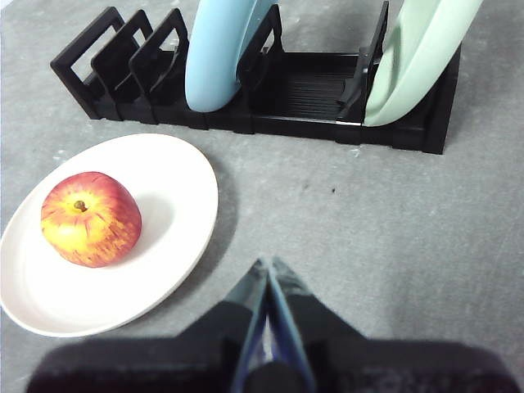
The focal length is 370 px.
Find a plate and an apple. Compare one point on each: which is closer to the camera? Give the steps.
Plate: at (168, 184), depth ≈ 35.5 cm
Apple: at (90, 219), depth ≈ 26.9 cm
Depths: 26.9 < 35.5
Answer: apple
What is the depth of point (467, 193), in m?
0.288
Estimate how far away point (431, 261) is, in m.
0.262
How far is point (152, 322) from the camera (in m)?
0.282
